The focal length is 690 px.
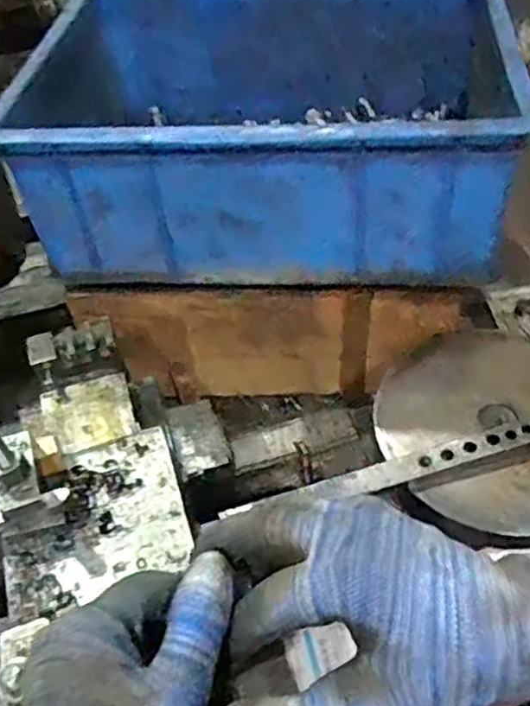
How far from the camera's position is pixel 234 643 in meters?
0.270

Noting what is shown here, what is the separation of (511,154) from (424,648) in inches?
14.49

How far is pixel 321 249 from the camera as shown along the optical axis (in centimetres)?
56.6

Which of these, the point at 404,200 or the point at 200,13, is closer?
the point at 404,200

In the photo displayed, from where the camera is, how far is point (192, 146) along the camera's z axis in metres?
0.497

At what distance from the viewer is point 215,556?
0.923ft

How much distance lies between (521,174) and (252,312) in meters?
1.847

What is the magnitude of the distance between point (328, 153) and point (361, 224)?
0.071 m

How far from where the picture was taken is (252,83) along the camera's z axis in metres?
0.739

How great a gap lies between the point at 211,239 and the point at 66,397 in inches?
6.75

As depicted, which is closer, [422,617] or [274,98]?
[422,617]

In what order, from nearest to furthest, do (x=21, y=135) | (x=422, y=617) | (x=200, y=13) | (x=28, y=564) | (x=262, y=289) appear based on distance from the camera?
1. (x=422, y=617)
2. (x=28, y=564)
3. (x=21, y=135)
4. (x=262, y=289)
5. (x=200, y=13)

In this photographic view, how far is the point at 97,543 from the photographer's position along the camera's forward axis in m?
0.426

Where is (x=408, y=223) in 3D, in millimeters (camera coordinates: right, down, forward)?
(112, -101, 541)

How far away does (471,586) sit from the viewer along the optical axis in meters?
0.255

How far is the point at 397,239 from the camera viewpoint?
553 millimetres

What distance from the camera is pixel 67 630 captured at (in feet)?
0.838

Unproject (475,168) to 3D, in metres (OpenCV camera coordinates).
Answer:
(0.150, -0.132, 0.495)

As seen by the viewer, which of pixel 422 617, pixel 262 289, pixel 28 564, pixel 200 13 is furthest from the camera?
pixel 200 13

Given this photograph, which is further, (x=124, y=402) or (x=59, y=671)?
(x=124, y=402)

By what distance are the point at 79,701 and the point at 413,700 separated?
4.61 inches

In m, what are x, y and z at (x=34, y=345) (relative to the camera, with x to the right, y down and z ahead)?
(-0.185, -0.006, 0.565)

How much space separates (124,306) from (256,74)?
29.2 centimetres
